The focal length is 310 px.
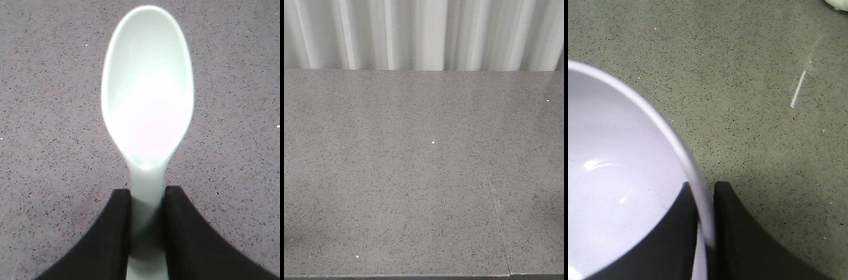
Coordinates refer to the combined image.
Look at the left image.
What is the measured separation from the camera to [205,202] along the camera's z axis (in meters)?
0.378

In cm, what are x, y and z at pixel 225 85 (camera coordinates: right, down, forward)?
(12.6, -8.0, 45.0)

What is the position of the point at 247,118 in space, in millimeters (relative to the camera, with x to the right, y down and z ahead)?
(149, -30, 429)

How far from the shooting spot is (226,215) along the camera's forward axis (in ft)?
1.225

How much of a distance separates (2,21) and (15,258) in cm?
34.6

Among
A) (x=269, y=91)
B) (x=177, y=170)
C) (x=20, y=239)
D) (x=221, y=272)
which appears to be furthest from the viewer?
(x=269, y=91)

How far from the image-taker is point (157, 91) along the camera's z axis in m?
0.110

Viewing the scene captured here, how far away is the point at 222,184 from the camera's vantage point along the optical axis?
389mm

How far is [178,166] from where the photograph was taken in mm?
395

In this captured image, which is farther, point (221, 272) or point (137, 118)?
point (137, 118)

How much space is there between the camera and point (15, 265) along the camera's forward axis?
0.340m

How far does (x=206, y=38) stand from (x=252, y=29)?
80 millimetres

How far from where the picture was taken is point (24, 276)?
0.336 meters

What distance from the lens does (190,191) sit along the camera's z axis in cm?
38.3

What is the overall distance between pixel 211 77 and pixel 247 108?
69mm

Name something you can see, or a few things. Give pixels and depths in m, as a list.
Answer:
- pale mint-green spoon (147, 100): 0.110 m

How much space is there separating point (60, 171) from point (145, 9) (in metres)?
0.307

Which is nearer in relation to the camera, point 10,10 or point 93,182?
point 93,182
